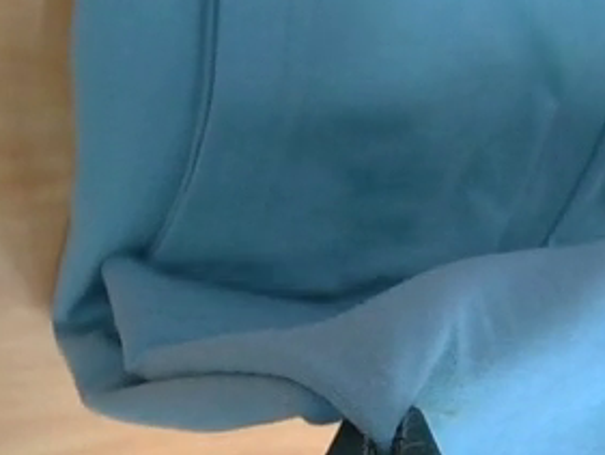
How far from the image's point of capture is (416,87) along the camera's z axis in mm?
248

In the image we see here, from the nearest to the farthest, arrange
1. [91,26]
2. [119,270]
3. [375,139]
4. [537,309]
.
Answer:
1. [537,309]
2. [91,26]
3. [119,270]
4. [375,139]

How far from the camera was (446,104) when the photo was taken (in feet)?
0.838

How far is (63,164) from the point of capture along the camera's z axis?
22.2 cm

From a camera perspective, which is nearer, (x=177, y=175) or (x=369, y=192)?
(x=177, y=175)

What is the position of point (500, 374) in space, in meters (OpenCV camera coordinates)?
(0.037, 0.027, 0.153)

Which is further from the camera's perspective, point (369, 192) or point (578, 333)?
point (369, 192)

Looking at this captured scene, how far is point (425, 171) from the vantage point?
26.3 centimetres

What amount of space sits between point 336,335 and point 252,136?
99 mm

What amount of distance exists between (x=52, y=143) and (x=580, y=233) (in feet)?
0.612

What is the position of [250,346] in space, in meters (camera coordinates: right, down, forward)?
(-0.010, 0.023, 0.162)

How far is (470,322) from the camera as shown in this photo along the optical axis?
0.149 m

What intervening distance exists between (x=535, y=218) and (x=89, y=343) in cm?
15.6

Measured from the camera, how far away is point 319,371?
14.3 centimetres

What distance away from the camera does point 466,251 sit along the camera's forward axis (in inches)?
11.07

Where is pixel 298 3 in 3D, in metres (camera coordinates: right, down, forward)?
(0.000, -0.057, 0.223)

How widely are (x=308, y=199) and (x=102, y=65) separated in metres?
0.069

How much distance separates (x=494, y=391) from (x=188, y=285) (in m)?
0.106

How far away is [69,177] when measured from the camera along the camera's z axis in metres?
0.224

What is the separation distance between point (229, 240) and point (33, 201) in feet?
0.171

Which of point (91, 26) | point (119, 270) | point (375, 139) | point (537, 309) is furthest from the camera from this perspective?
point (375, 139)

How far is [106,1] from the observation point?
204 millimetres

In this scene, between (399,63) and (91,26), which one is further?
(399,63)
